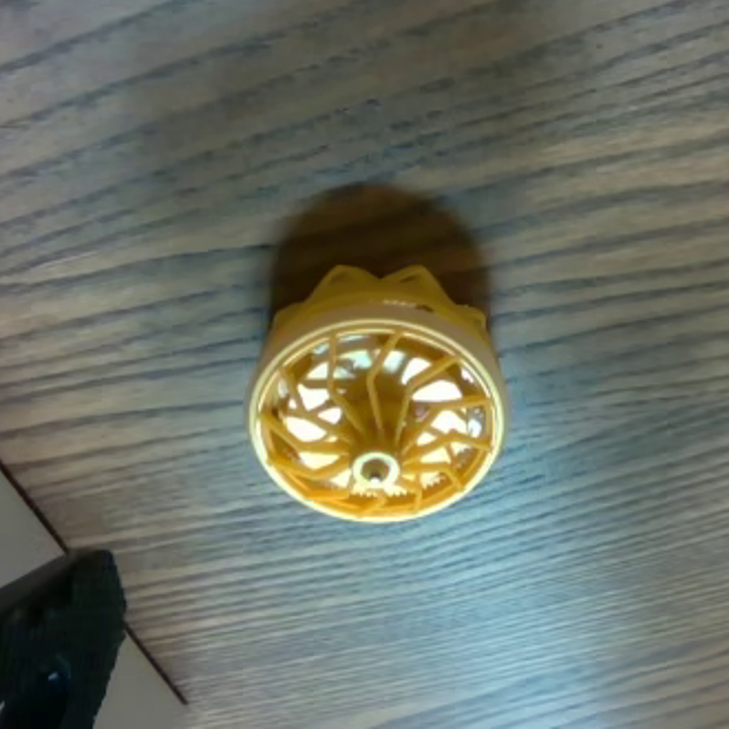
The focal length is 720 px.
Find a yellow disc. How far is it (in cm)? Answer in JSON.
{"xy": [378, 400], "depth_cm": 13.3}
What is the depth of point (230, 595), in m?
0.195
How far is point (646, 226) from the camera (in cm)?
14.9
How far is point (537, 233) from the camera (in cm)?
14.8
